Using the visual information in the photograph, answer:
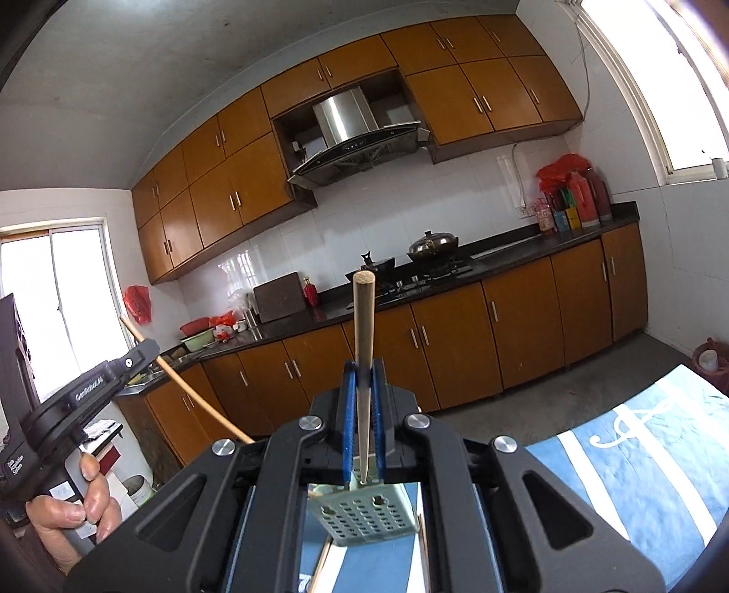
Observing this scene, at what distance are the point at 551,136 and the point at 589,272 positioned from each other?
1133 mm

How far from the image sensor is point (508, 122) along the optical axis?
4.218ft

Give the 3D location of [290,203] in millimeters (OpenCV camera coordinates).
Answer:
(-460, -582, 1655)

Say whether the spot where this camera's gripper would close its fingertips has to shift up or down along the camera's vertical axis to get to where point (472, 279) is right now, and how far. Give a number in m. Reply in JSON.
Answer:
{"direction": "up", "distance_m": 0.119}

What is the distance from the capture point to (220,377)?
5.758 feet

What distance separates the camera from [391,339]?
146.3 cm

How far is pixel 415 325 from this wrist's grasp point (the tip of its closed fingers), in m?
1.324

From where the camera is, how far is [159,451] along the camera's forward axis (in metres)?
1.296

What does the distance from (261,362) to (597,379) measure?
78.83 inches

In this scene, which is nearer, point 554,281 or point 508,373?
point 554,281

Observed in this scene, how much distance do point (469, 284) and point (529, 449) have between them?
1.037m

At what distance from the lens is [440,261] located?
5.184ft

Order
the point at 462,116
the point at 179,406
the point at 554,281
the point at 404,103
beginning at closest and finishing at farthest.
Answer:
the point at 554,281
the point at 462,116
the point at 179,406
the point at 404,103

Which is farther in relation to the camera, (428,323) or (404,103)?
(404,103)

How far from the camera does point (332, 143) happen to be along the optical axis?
156.6 centimetres

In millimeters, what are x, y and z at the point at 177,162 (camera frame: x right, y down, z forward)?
(-1521, -1085, 1721)

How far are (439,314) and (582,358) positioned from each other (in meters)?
0.959

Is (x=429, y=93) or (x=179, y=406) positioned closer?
(x=429, y=93)

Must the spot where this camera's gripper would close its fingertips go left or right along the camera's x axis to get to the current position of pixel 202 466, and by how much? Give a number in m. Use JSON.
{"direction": "left", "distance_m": 0.044}

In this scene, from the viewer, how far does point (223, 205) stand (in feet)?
5.624

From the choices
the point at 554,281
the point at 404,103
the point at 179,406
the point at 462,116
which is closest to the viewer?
the point at 554,281

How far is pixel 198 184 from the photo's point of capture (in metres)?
1.721

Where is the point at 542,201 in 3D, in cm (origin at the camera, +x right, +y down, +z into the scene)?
(122.7, -65.5, 158.4)

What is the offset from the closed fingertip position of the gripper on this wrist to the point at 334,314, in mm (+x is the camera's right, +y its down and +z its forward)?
(-173, 65, 1462)

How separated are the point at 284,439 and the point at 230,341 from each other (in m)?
2.088

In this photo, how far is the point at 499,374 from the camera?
4.578 feet

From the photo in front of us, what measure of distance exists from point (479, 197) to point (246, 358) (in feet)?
6.191
